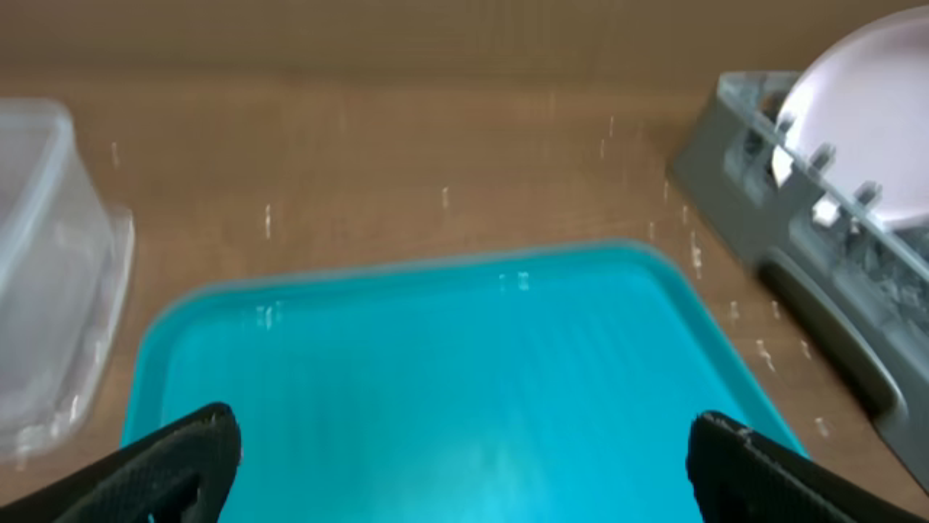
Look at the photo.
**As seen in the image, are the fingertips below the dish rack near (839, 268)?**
yes

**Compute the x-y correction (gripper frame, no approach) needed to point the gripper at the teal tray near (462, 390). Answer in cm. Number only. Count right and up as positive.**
-0.3, -14.6

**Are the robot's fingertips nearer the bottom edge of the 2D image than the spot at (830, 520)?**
no

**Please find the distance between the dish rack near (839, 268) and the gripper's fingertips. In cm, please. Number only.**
40.3

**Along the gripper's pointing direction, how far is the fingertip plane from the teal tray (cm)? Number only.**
17.9

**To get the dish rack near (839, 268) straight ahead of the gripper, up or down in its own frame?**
down

